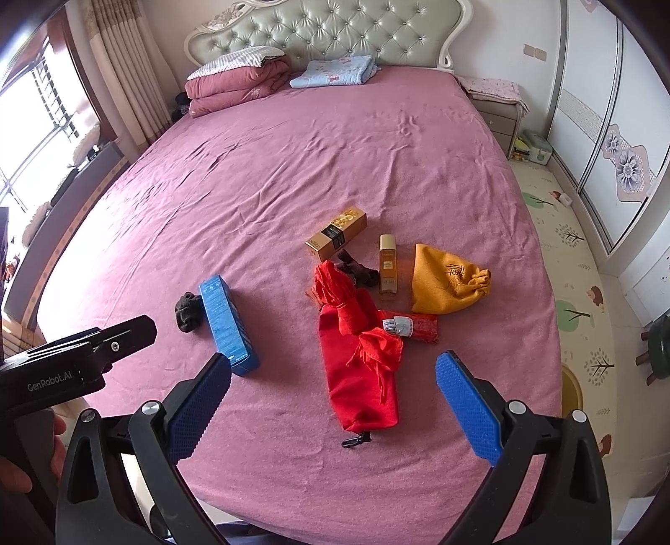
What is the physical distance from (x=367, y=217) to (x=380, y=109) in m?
0.65

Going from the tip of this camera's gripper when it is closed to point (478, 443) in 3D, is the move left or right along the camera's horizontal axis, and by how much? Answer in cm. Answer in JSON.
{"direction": "right", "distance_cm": 5.1}

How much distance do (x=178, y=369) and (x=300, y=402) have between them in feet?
0.80

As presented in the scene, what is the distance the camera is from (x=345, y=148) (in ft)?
2.23

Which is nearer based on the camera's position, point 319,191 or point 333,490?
point 333,490

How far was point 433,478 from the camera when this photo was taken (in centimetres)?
24.4

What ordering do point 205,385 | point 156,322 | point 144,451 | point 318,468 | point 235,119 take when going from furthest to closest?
point 235,119 → point 156,322 → point 318,468 → point 205,385 → point 144,451

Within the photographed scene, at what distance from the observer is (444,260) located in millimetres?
399

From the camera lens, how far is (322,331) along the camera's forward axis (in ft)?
1.24

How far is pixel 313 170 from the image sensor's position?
63.6cm

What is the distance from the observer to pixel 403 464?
0.875 feet

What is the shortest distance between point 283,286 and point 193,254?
0.27m

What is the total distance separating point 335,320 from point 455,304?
7.13 inches

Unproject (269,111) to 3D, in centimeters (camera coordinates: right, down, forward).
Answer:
(-30.9, -81.8, 101.5)

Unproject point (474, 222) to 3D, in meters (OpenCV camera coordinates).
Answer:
(0.295, -0.123, 0.471)

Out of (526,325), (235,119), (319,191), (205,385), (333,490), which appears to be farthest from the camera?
(235,119)

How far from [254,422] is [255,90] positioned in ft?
5.38

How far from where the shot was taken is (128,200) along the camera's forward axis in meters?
0.83

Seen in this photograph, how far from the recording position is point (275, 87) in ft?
4.09

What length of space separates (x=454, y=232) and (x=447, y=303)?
0.606 ft

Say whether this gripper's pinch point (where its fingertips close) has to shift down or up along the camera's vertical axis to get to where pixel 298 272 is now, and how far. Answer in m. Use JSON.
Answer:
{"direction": "up", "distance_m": 0.054}

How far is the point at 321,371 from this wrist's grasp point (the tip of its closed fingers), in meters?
0.25

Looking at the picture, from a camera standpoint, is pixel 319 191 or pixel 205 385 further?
pixel 319 191

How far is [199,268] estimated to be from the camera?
51.2 centimetres

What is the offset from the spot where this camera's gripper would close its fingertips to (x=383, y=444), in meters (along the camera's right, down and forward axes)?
(0.065, 0.179, 0.158)

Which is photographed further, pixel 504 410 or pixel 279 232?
pixel 279 232

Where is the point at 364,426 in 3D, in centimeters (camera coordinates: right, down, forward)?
(3.8, 17.7, 27.8)
